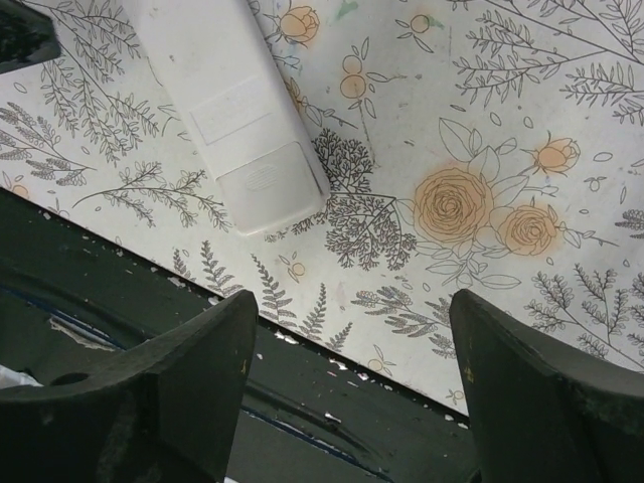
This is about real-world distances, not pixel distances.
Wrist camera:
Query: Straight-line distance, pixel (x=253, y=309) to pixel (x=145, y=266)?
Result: 5.8 inches
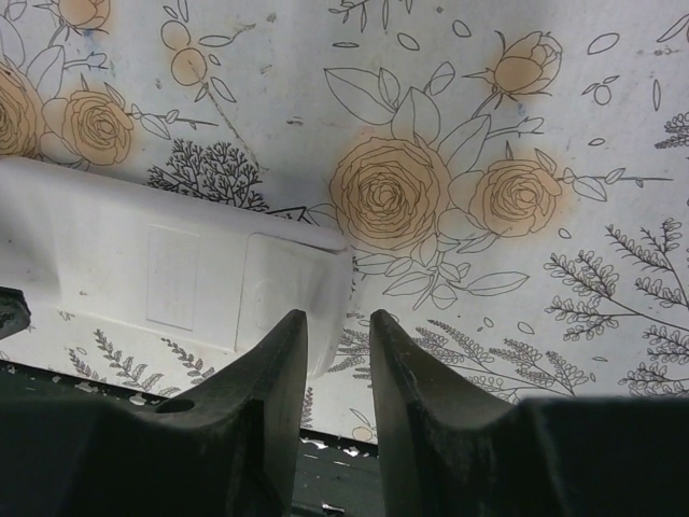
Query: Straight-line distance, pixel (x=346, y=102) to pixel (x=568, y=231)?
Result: 3.3 inches
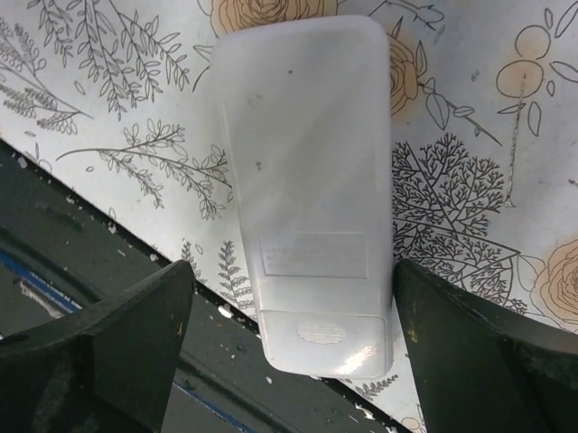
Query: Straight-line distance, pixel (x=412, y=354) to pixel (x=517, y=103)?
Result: 3.4 inches
